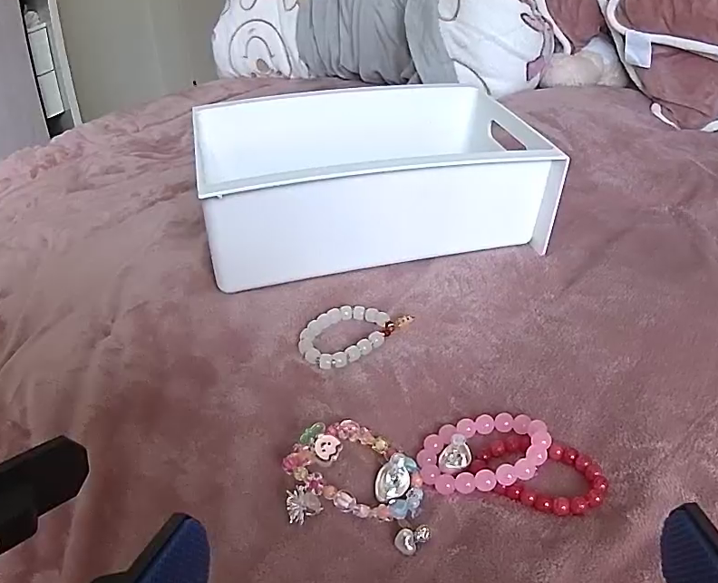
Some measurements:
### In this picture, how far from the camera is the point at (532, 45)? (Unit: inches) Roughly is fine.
roughly 32 inches

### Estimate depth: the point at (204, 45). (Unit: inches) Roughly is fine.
roughly 108 inches

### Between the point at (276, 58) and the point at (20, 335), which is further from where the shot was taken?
the point at (276, 58)

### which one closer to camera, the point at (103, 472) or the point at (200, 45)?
the point at (103, 472)

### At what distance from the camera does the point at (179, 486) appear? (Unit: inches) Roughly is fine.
roughly 12 inches

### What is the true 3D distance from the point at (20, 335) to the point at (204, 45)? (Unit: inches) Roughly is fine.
roughly 108 inches

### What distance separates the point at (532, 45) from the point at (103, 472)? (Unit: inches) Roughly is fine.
roughly 33 inches

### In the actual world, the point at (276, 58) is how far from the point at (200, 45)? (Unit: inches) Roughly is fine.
roughly 71 inches

